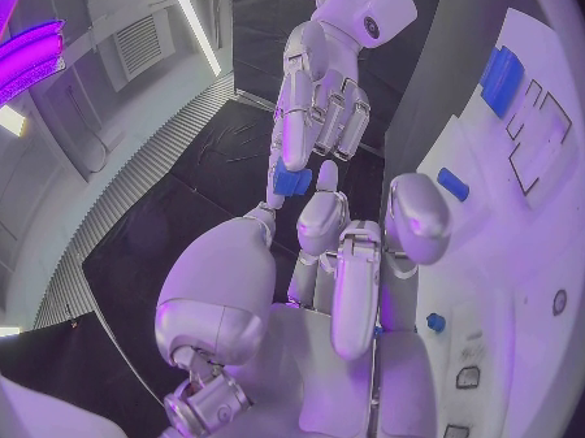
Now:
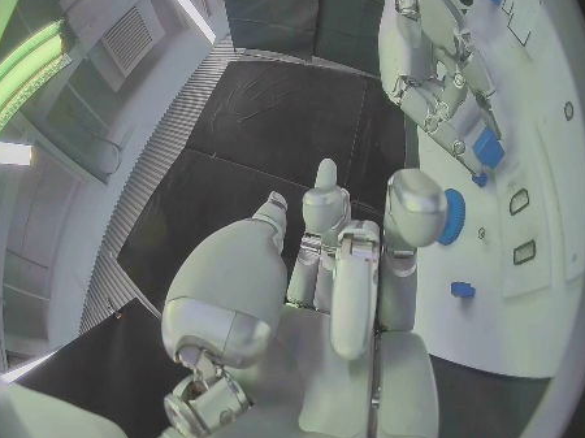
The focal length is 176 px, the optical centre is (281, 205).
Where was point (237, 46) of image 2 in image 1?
[237, 86]
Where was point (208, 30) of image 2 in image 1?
[215, 62]
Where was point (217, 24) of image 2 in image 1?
[224, 58]
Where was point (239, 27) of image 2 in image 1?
[242, 70]
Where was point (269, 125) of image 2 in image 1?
[253, 175]
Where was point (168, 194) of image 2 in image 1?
[143, 216]
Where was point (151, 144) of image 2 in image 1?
[137, 158]
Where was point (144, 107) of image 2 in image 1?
[140, 117]
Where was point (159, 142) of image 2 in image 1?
[145, 158]
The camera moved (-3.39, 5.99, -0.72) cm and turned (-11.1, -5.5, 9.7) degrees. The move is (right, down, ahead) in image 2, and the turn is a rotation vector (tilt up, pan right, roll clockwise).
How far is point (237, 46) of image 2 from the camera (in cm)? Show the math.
Match in image 1: (237, 86)
Lens distortion: too large to triangulate
Depth by eye: about 112.0 cm
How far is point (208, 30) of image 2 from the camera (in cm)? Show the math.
Match in image 1: (215, 62)
Lens distortion: too large to triangulate
Depth by eye: about 135.7 cm
